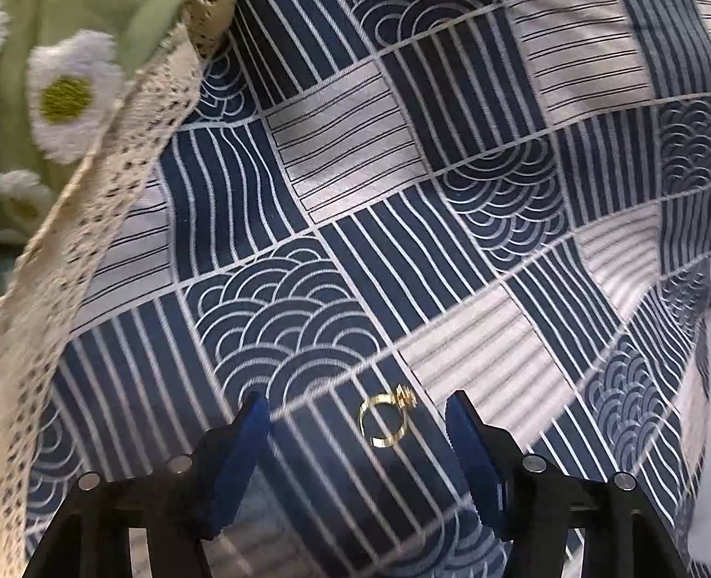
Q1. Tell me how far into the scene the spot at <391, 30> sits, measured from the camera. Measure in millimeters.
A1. Roughly 129 millimeters.

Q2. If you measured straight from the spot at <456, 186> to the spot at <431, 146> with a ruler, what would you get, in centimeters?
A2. That's roughly 2.8 centimeters.

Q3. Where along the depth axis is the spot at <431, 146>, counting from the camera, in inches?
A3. The camera is 6.6 inches from the spot at <431, 146>.

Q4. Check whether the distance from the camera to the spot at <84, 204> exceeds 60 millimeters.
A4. Yep.

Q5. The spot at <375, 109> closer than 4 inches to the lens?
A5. Nope.

